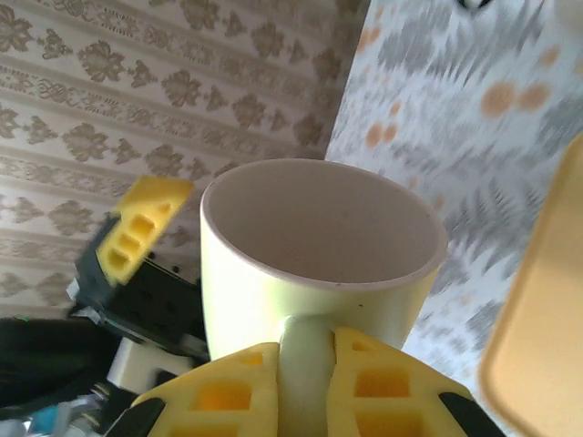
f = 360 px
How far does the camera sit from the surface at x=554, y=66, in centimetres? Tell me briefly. The range from the camera to the surface at x=554, y=66 is 33.8 centimetres.
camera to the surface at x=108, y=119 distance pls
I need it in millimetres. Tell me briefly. In this image, the depth of the surface at x=108, y=119 is roughly 626 millimetres.
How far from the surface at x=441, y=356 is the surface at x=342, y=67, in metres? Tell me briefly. Measured in 3D, the distance from the surface at x=342, y=67 to the surface at x=441, y=356 is 0.609 metres.
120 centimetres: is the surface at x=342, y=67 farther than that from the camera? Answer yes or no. No
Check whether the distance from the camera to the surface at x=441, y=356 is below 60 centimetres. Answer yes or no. Yes
